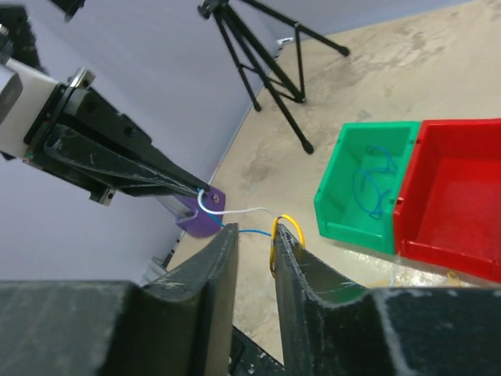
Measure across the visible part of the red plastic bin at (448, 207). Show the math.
True span ≈ 18.4 cm
Edges: (446, 120), (446, 267)
Span in pixels = 267 - 120 = 147 px
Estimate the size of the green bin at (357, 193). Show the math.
True span ≈ 18.3 cm
Edges: (351, 243), (375, 123)
Span in pixels = √((375 - 351)² + (243 - 123)²) = 122 px
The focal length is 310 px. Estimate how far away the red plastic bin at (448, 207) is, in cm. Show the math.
Depth = focal length × true span / span in pixels = 310 × 18.4 / 147 = 38.8 cm
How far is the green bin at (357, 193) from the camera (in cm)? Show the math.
Depth = focal length × true span / span in pixels = 310 × 18.3 / 122 = 46.5 cm
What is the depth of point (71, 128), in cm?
21.8
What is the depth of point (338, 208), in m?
0.504
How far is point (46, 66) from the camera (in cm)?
59.3
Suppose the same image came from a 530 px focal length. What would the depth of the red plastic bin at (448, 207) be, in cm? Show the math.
Depth = focal length × true span / span in pixels = 530 × 18.4 / 147 = 66.3 cm
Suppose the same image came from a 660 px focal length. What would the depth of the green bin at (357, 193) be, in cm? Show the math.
Depth = focal length × true span / span in pixels = 660 × 18.3 / 122 = 99.0 cm
